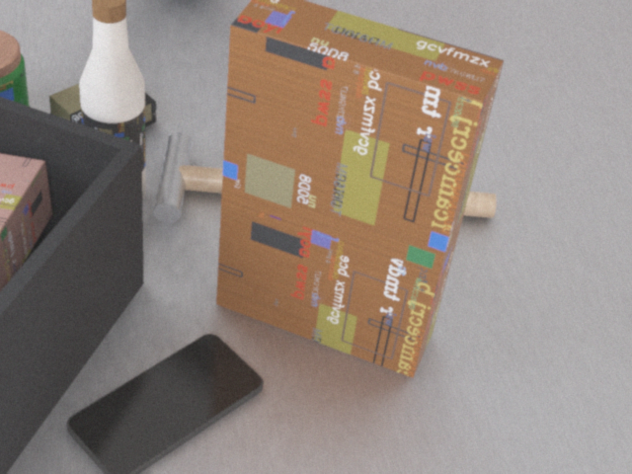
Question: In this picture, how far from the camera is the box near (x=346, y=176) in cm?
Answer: 87.7

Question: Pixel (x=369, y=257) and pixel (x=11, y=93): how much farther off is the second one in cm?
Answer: 20.8

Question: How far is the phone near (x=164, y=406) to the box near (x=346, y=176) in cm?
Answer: 25.2

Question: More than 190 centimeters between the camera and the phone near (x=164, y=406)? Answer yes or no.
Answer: no

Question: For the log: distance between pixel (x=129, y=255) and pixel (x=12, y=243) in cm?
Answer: 11.7

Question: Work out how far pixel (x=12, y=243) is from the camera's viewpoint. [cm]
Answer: 90.9

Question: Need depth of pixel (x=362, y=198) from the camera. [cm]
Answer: 88.6

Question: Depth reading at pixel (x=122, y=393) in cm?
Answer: 94.9

